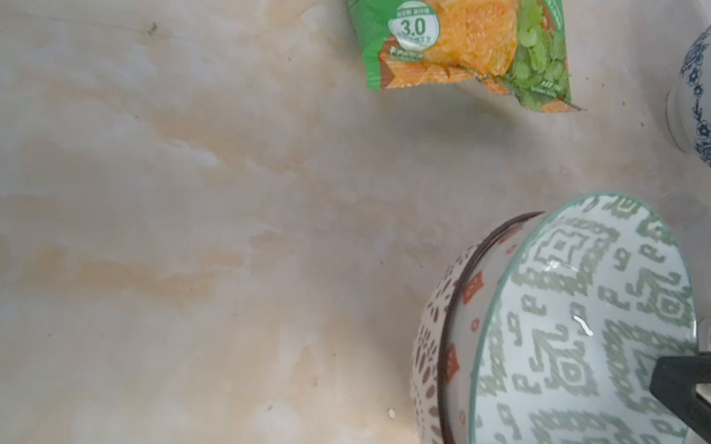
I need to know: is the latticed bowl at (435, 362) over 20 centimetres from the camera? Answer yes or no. no
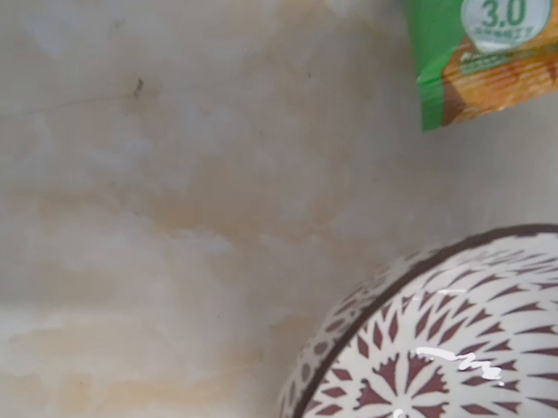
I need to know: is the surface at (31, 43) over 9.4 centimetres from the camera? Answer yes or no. yes
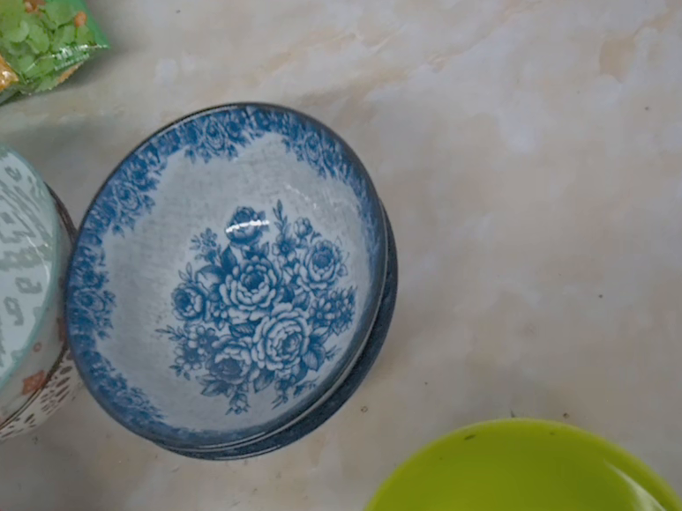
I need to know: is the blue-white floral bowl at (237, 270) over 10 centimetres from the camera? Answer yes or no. yes
